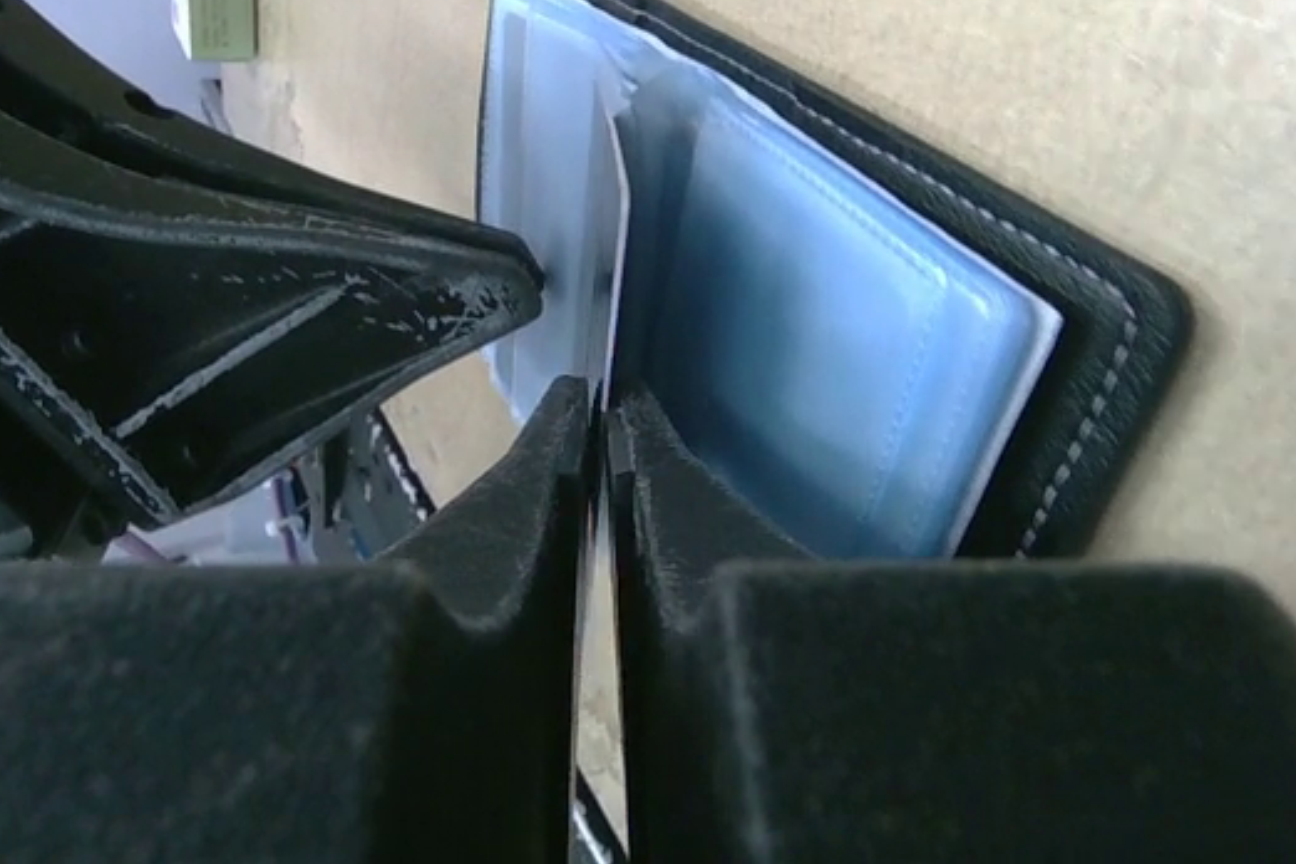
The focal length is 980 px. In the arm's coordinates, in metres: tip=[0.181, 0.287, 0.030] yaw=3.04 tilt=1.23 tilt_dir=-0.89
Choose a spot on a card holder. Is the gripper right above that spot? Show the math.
Card holder: pixel (1093, 400)
Where the gripper would land: (681, 383)
Offset right in the image ≈ 0.070 m
Offset up in the image ≈ 0.013 m
Image right, in the arm's axes = (cos(yaw), sin(yaw)) = (cos(3.04), sin(3.04)) = (-0.995, 0.101)
Image up, in the arm's axes = (-sin(yaw), cos(yaw)) = (-0.101, -0.995)
Move = offset right × image right + offset up × image up = 0.070 × (-0.995, 0.101) + 0.013 × (-0.101, -0.995) = (-0.071, -0.006) m
Target = tip + move = (0.181, 0.287) + (-0.071, -0.006) = (0.110, 0.281) m
Distance to move = √((-0.071)² + (-0.006)²) = 0.071 m
Lined up (within 0.02 m)? 0.071 ≥ 0.02, so no
